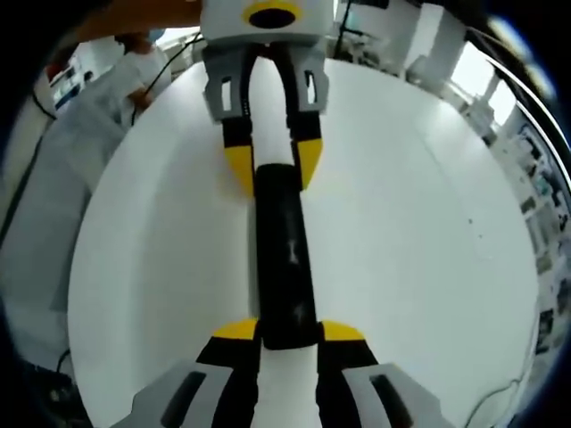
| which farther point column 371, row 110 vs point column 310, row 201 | Point column 371, row 110. |
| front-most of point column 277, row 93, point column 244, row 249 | Point column 244, row 249. |
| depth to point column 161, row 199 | 0.173 m. |
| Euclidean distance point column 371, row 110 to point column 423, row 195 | 0.205 m. |
